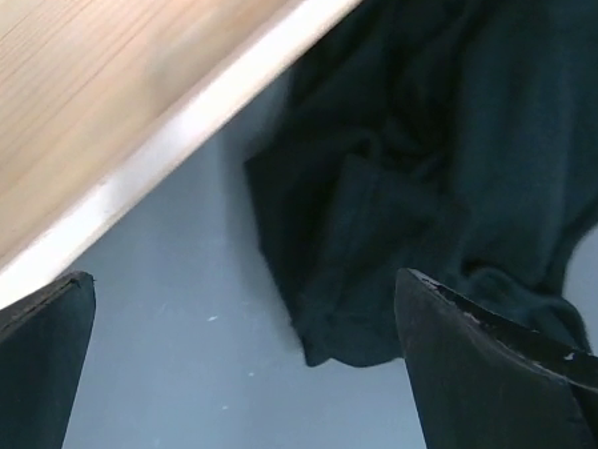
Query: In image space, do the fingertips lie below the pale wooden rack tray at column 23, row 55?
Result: yes
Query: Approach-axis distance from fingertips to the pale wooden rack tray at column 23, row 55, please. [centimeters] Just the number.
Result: 11.6
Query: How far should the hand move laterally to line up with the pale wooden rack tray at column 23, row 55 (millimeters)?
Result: left 96
